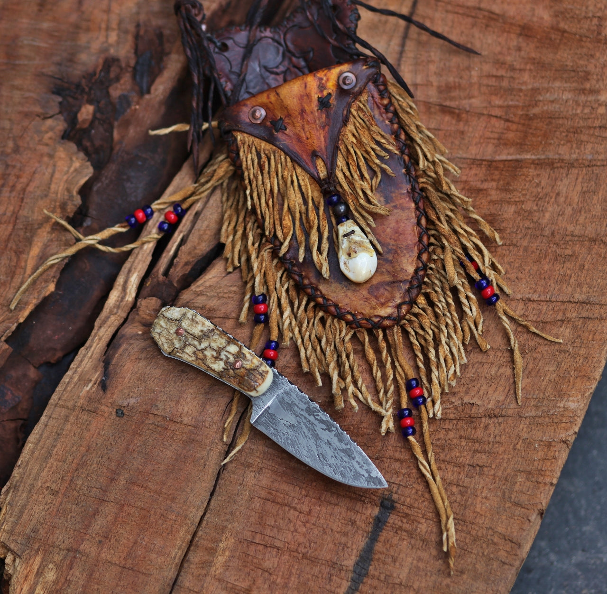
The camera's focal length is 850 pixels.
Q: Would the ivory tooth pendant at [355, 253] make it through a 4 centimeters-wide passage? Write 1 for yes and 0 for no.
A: 1
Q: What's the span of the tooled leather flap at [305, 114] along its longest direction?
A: 7.9 centimeters
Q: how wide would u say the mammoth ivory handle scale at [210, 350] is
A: 2.0 centimeters
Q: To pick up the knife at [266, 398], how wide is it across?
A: 2.4 centimeters
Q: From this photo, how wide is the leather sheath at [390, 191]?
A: 7.8 centimeters
